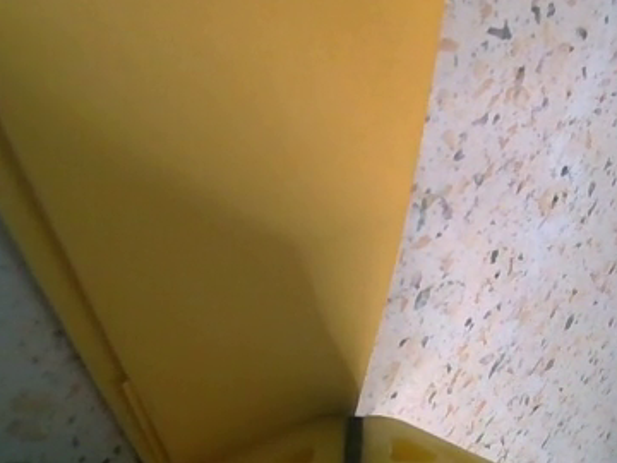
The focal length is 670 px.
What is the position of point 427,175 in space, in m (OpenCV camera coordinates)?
(0.015, -0.007, 0.086)

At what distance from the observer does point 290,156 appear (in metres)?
0.065

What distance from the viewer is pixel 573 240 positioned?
0.127 m

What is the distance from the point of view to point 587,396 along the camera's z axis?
174mm

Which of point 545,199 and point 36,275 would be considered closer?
point 36,275

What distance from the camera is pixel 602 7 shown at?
10.0cm

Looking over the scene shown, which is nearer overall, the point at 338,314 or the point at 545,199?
the point at 338,314

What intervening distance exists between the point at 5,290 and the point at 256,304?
0.025m

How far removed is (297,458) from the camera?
78 mm

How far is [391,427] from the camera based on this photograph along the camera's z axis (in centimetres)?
8.5

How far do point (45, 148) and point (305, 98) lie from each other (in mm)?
25

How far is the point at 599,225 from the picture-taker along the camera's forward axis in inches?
5.25

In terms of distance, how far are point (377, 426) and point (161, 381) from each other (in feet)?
0.104

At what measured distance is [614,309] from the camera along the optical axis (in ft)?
0.532

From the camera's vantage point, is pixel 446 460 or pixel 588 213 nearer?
pixel 446 460

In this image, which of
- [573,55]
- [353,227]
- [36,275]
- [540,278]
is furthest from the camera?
[540,278]

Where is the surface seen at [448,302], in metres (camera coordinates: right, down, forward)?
(0.022, 0.011, 0.103)

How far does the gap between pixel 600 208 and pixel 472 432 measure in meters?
0.051

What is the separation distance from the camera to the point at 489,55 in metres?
0.085

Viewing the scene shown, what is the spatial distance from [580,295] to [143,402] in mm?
107

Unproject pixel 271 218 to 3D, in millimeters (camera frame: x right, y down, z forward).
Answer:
(-4, -1, 67)

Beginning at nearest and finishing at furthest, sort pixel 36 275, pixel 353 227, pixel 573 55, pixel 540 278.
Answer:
1. pixel 36 275
2. pixel 353 227
3. pixel 573 55
4. pixel 540 278
